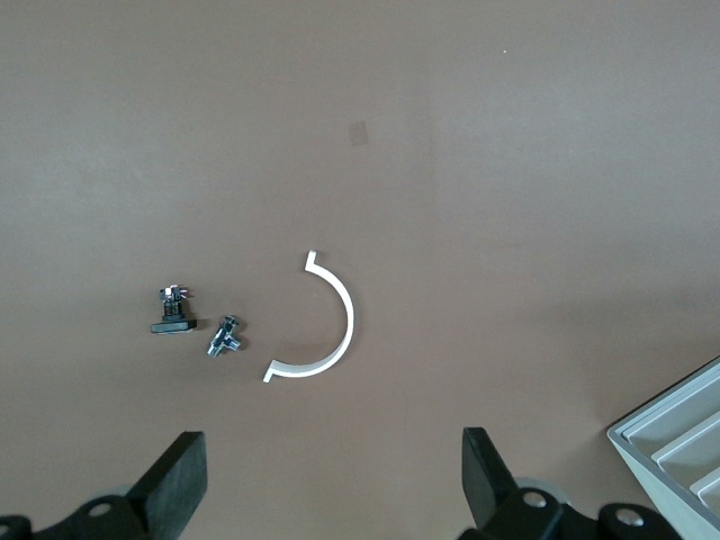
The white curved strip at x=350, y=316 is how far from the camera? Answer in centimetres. 60.0
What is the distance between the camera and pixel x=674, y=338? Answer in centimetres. 62.5
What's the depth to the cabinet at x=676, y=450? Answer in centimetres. 55.2
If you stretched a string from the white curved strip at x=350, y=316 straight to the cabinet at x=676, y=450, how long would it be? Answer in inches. 17.8
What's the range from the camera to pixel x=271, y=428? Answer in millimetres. 638
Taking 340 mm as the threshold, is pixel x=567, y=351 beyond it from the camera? Yes
